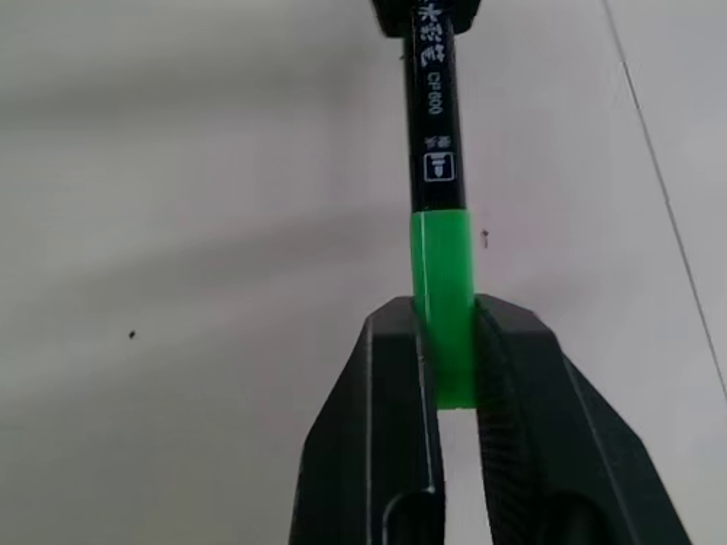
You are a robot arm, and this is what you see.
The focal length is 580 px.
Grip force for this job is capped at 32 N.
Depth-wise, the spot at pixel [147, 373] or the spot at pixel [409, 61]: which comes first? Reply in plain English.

The spot at pixel [409, 61] sits closer.

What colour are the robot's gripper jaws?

The gripper jaws are black.

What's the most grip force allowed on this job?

32 N

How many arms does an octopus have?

Eight arms

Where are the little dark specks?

On the pale surface

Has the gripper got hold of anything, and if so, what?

It is holding the green end of a black pen or marker.

